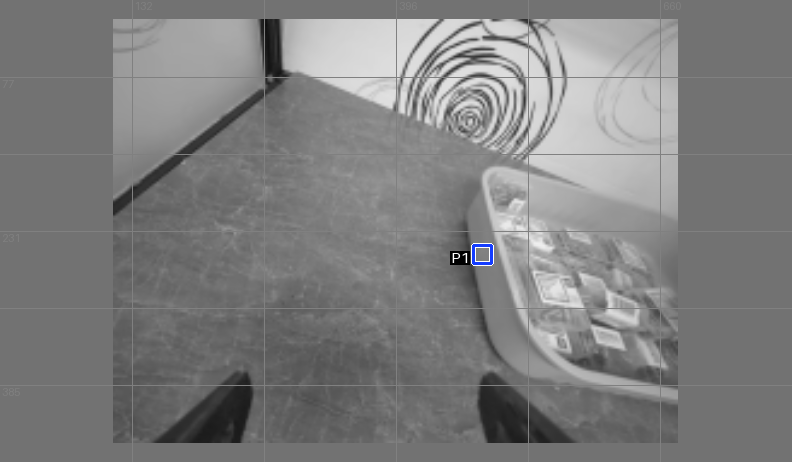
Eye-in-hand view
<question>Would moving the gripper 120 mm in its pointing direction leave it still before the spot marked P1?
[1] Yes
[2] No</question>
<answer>1</answer>
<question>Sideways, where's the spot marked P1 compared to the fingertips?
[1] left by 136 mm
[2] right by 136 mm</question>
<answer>2</answer>
